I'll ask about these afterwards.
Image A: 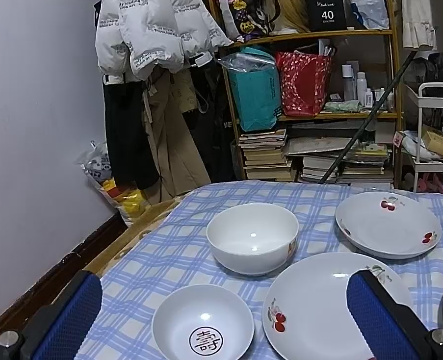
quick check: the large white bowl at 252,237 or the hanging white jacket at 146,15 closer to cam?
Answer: large white bowl
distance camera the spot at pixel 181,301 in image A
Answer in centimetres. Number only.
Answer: 35.1
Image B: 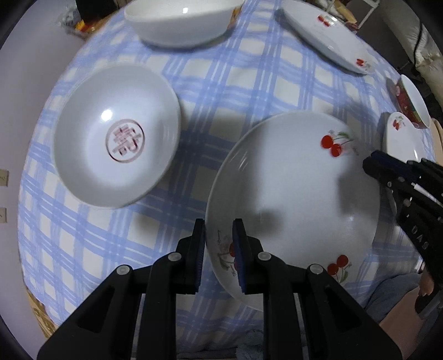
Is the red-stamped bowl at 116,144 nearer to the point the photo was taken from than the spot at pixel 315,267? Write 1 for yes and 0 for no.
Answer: 0
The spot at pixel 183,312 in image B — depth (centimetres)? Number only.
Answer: 13.4
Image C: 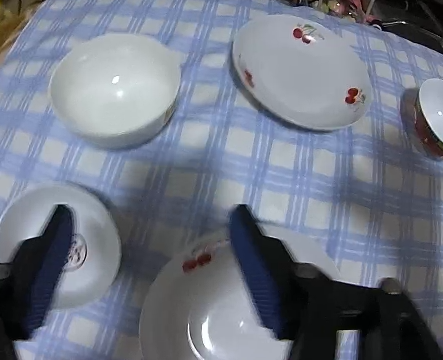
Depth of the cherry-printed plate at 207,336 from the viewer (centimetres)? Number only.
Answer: 26.8
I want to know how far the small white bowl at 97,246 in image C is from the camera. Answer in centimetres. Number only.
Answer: 27.8
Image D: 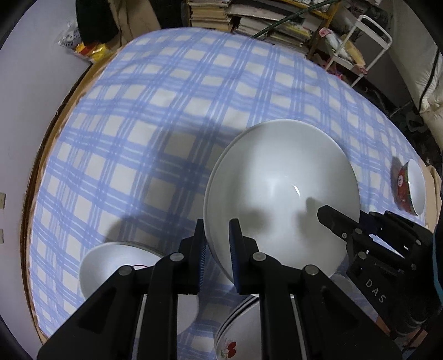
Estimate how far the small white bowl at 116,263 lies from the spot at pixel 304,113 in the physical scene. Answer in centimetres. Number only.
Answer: 29.6
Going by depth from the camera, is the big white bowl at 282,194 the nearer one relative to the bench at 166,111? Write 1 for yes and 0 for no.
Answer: 1
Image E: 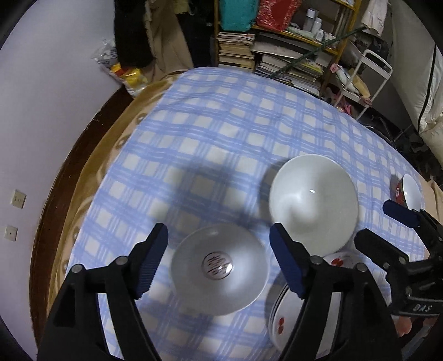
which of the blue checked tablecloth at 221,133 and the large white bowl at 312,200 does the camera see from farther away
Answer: blue checked tablecloth
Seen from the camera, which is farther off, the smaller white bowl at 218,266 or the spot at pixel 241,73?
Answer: spot at pixel 241,73
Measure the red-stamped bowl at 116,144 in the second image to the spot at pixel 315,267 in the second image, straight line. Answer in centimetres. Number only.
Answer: 18.0
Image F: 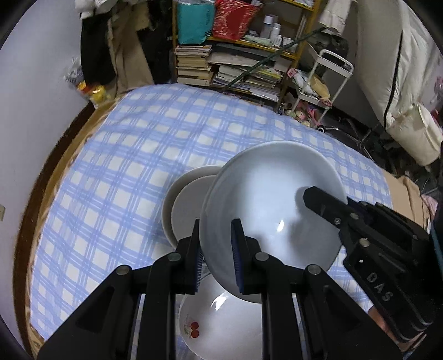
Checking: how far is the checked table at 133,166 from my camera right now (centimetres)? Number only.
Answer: 29.0
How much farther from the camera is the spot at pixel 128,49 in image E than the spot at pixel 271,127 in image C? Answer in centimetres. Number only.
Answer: 23.0
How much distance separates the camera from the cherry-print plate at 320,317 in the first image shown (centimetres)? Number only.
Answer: 33.9
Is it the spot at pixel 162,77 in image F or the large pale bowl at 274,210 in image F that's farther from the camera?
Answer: spot at pixel 162,77 in image F
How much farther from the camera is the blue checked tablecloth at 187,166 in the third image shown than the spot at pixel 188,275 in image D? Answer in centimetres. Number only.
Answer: 25.2
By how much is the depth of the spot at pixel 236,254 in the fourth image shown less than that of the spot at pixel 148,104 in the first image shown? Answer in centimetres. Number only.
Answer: 106.3
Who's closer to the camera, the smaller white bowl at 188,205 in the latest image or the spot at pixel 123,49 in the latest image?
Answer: smaller white bowl at 188,205 in the latest image
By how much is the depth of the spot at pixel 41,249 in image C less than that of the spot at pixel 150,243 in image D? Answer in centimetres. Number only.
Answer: 8.6
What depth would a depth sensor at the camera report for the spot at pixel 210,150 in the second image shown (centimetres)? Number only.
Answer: 15.0
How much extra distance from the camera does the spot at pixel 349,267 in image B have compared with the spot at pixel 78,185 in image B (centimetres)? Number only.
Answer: 2.5
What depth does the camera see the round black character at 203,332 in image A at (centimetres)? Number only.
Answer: 34.4
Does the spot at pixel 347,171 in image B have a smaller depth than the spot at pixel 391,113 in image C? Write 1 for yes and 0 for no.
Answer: 1
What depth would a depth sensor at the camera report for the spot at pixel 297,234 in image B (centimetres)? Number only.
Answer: 15.3
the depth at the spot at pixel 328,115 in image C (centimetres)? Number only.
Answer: 36.2
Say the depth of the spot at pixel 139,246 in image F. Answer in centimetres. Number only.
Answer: 23.6
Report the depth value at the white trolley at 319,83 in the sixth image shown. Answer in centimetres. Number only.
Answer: 64.8
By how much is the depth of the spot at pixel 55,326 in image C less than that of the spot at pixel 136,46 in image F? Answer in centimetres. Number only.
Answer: 37.1
